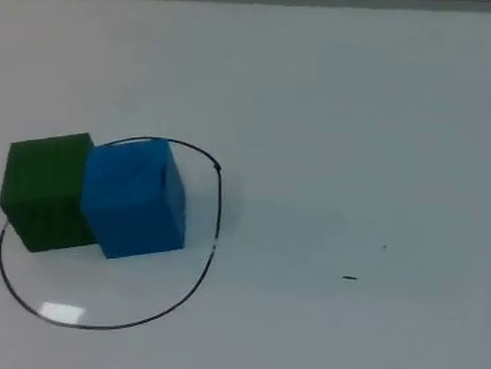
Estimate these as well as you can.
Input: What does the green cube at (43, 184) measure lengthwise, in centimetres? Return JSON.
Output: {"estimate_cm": 6.7}
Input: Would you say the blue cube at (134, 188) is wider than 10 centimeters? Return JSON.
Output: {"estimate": false}
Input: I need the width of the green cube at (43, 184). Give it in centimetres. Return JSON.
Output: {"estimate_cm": 4.8}
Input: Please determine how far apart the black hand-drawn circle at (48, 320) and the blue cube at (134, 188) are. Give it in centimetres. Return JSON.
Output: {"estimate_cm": 9.3}
